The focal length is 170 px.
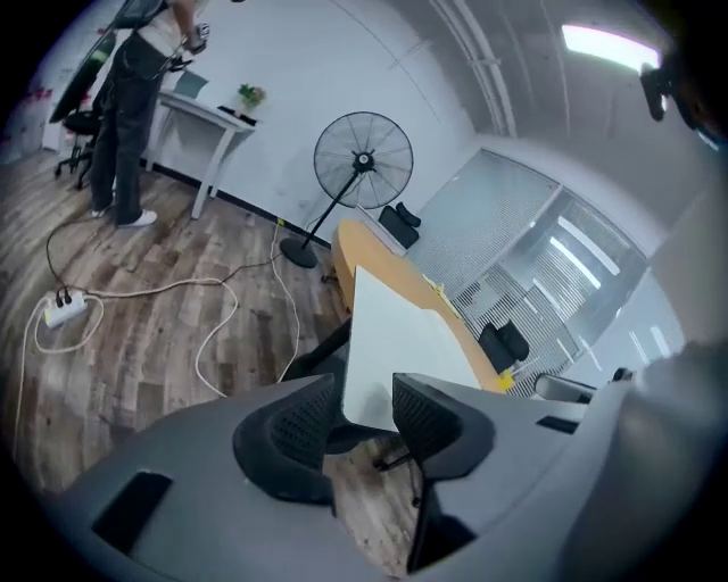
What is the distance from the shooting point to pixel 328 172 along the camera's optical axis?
3.819 feet

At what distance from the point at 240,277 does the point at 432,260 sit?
1.699 meters

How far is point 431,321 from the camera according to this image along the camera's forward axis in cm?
27.4

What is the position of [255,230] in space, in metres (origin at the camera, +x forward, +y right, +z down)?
(1.360, -0.993, -0.543)

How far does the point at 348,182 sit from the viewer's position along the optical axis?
1271mm

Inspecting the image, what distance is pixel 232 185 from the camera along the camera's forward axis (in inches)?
49.22

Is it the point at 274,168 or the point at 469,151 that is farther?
the point at 469,151

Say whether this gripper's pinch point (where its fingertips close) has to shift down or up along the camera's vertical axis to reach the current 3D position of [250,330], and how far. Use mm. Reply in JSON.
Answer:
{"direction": "down", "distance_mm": 152}

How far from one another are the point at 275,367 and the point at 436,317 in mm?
780

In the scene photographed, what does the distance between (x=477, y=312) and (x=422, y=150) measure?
184.3 centimetres

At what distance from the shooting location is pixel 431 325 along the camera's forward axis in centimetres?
26.5

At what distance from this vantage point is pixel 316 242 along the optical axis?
204.5cm

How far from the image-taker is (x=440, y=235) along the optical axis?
5.661 feet

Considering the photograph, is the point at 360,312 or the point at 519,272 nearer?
the point at 360,312

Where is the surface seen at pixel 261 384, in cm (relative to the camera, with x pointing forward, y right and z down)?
(62.6, -45.2, 41.6)

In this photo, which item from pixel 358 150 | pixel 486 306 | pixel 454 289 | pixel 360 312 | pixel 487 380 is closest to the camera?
pixel 360 312

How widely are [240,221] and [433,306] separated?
66.47 inches

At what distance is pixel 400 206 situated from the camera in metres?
1.726

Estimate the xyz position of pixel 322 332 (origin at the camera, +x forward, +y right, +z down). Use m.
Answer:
(1.110, -0.283, 0.286)

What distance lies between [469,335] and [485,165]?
2.050 meters

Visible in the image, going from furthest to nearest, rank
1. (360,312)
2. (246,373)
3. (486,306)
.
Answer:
(486,306)
(246,373)
(360,312)

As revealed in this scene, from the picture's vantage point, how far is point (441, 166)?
1.753 metres

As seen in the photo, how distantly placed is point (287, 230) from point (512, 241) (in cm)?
225.7

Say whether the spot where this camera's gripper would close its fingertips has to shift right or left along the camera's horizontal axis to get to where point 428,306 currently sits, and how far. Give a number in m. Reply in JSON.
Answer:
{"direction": "right", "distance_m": 0.159}

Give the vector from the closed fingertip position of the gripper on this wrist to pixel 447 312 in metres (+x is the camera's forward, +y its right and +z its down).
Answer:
(0.558, 0.335, 0.039)

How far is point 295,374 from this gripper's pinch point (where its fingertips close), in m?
0.797
